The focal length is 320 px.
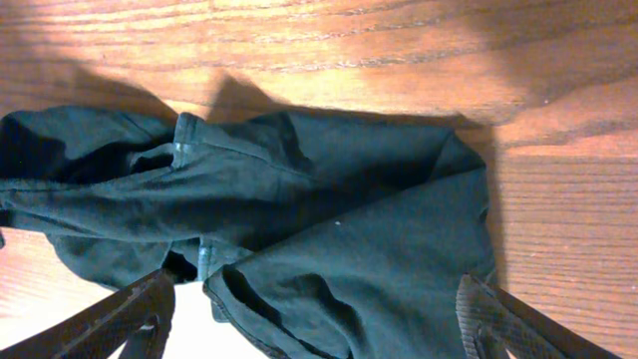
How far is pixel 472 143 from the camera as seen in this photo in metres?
0.173

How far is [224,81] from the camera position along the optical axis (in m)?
0.204

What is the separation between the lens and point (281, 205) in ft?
0.612

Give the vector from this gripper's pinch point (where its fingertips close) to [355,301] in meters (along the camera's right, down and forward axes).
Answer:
(0.023, 0.037, 0.092)

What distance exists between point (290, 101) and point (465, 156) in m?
0.103

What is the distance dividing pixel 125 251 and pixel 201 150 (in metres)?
0.122

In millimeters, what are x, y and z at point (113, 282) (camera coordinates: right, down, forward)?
(-158, 82, 250)

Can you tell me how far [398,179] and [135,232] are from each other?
0.156 metres

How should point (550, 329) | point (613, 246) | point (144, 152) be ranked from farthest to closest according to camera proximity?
point (144, 152), point (613, 246), point (550, 329)

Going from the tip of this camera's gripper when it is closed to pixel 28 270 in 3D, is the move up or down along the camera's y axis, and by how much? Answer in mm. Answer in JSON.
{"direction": "down", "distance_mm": 55}

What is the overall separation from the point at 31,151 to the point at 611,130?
32.9 centimetres

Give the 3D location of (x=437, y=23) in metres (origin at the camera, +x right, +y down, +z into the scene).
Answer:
(0.062, -0.078, 0.163)

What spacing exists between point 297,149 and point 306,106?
0.027m

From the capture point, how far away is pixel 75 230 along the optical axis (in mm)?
200

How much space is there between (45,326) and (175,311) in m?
0.172

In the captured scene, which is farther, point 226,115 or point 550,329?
point 226,115

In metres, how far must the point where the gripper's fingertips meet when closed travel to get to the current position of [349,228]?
0.080

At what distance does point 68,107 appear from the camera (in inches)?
8.23

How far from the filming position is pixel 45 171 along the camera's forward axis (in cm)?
20.6

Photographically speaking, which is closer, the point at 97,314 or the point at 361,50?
the point at 97,314

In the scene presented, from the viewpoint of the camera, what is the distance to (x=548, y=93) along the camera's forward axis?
0.157 meters

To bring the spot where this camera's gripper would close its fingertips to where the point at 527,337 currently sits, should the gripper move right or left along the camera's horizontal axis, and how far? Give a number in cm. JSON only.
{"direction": "right", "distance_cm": 4.3}

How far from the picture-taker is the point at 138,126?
209 millimetres

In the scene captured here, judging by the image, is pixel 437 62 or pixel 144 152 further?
pixel 144 152

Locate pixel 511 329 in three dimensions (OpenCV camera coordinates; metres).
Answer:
(0.043, 0.033, 0.070)

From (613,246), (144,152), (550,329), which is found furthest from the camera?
(144,152)

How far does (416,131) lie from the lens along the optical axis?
175 mm
